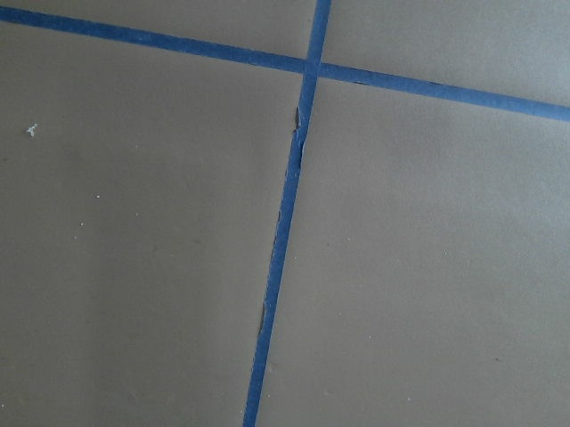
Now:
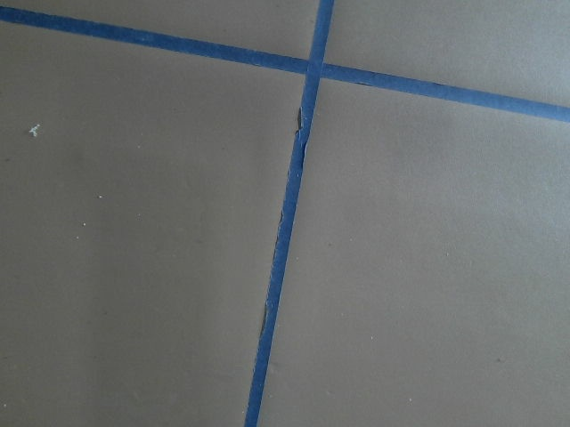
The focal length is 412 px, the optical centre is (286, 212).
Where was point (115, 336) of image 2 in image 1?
[113, 336]
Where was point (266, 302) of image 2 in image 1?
[264, 302]
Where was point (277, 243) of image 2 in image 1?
[275, 242]
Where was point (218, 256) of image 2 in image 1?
[216, 256]
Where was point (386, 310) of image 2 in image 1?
[384, 309]
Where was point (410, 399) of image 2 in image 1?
[408, 399]
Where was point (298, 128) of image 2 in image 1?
[296, 127]
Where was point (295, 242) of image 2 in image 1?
[293, 241]
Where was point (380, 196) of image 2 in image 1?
[378, 195]
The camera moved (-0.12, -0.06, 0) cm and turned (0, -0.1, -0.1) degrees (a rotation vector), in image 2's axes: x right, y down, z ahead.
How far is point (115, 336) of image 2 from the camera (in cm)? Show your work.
In image 1: (113, 336)
Lens distortion: small
Without the rotation = (113, 336) rotated by (0, 0.1, 0.1) degrees = (114, 336)
Parallax in x = 114 - 115 = -1 px, too small to triangulate
Depth by eye ≈ 31.6 cm
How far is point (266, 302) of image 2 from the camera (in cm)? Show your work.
In image 1: (264, 302)
Lens distortion: small
Without the rotation = (264, 302) rotated by (0, 0.1, 0.1) degrees = (265, 302)
Parallax in x = 265 - 266 = -1 px, too small to triangulate
Depth by eye ≈ 31.4 cm
